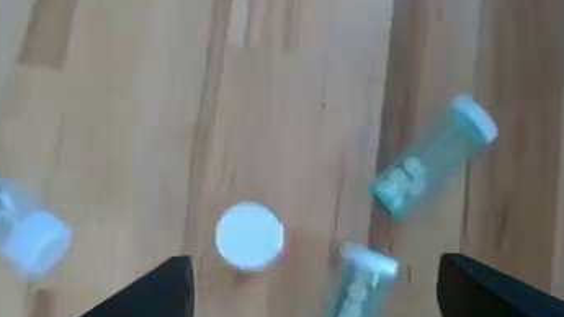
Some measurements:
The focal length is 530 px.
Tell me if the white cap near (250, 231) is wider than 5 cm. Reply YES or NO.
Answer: NO
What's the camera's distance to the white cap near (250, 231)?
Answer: 0.217 m
